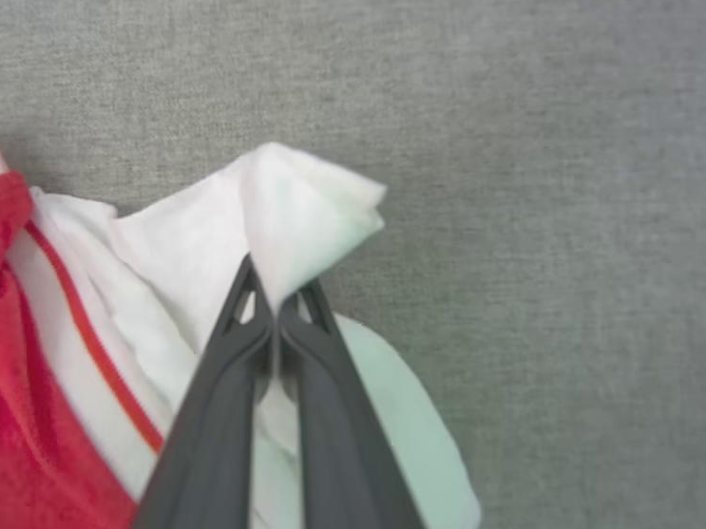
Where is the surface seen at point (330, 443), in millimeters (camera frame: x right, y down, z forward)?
(-3, 24, 64)

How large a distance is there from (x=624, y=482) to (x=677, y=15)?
126 mm

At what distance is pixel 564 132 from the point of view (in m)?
0.13

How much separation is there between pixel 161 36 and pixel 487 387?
13.7 centimetres

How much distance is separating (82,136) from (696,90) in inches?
6.78

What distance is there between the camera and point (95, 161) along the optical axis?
12.6 cm

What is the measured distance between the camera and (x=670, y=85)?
0.13m

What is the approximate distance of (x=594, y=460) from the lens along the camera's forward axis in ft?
0.45

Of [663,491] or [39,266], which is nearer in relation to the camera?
[39,266]

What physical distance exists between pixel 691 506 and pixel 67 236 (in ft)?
0.60

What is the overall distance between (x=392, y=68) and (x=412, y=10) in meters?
0.02

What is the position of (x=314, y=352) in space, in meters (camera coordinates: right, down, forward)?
(-0.006, 0.014, 0.075)

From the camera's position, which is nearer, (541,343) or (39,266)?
(39,266)

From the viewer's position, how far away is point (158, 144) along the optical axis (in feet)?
0.42

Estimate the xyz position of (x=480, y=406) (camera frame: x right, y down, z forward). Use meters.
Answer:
(0.033, 0.038, 0.134)

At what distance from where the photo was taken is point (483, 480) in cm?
13.6

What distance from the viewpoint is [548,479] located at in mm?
136

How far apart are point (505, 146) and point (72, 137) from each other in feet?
0.41

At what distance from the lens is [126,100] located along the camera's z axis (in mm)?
126

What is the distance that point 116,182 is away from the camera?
4.97 inches
